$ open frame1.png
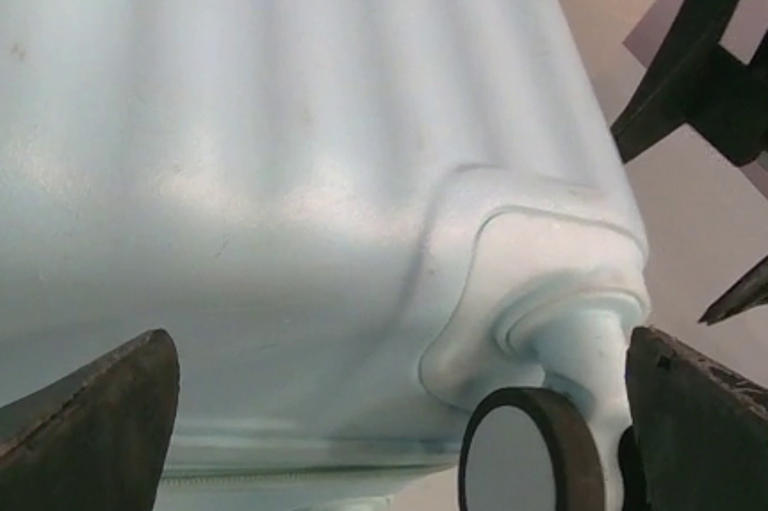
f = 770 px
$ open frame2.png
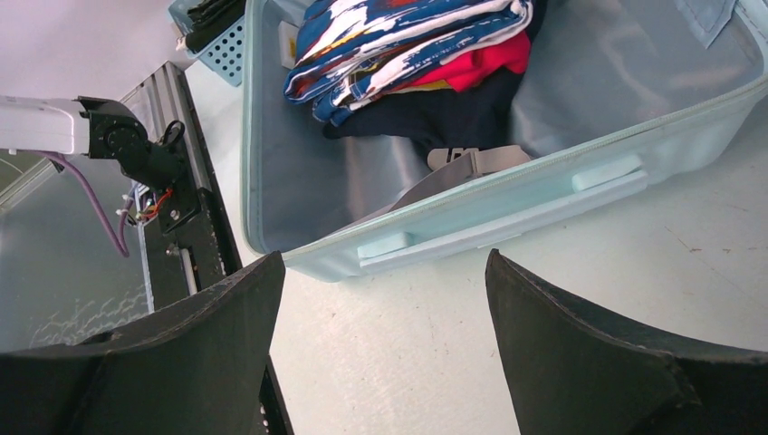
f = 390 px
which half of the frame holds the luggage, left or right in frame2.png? right
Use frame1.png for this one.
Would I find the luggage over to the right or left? left
